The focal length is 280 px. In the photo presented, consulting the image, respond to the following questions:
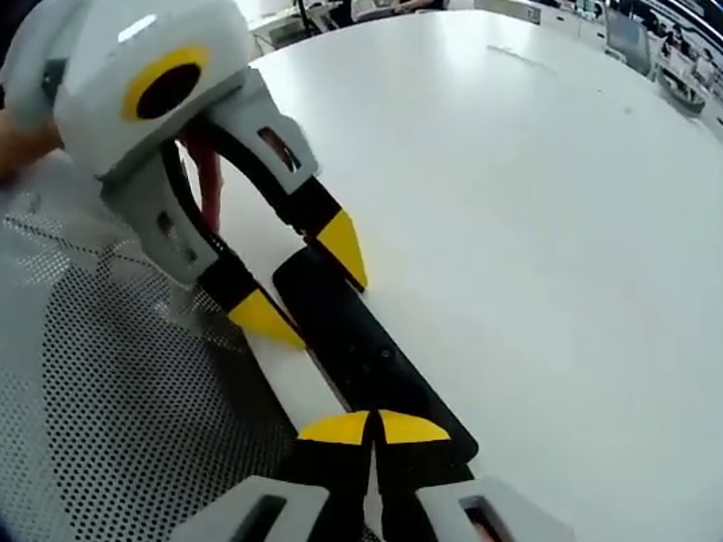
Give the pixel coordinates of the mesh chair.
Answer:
(108,404)

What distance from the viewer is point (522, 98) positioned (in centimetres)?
28.3

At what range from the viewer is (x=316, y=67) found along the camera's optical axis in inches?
17.21

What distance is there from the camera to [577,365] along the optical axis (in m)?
0.130

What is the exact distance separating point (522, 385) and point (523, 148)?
223mm

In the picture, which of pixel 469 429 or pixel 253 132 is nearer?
pixel 253 132

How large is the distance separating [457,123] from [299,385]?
28.7 centimetres

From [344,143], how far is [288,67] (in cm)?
39.5

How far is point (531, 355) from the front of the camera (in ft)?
0.463

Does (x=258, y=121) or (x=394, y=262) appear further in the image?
(x=394, y=262)

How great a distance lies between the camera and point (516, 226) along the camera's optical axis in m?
0.186

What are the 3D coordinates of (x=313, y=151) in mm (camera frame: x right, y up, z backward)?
(-50, 124, -273)

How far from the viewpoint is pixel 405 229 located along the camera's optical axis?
0.660 ft

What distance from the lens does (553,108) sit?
0.268 metres

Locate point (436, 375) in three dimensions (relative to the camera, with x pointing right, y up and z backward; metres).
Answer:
(0.042, -0.059, -0.148)

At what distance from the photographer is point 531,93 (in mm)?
291

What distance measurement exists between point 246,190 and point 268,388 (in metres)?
0.192

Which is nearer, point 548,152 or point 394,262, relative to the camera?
point 394,262
